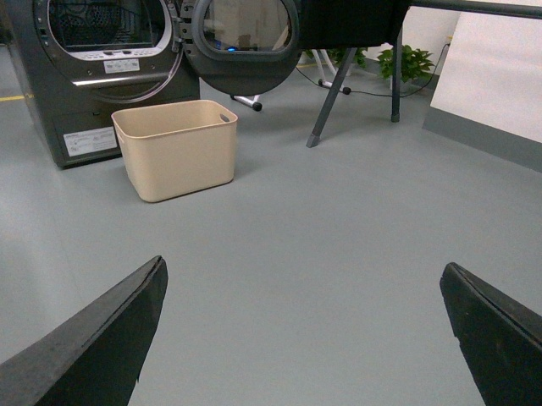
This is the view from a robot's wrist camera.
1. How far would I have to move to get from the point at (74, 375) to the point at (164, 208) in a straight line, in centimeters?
109.1 centimeters
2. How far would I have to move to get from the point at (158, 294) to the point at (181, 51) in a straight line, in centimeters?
132.3 centimeters
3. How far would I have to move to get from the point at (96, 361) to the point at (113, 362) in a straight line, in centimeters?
0.6 centimeters
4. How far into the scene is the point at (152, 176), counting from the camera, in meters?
1.070 meters
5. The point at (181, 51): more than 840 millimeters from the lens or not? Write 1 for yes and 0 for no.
1
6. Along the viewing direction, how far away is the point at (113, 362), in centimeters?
7.4 centimeters
